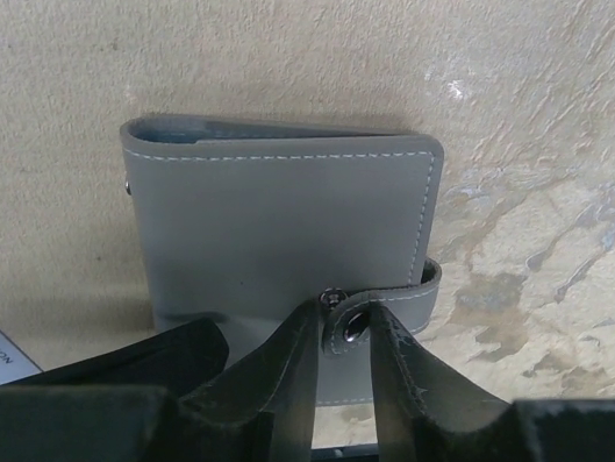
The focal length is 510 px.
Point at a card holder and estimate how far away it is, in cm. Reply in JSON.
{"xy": [285, 208], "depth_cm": 13.0}
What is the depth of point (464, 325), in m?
0.186
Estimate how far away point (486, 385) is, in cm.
21.0
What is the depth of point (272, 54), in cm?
12.0
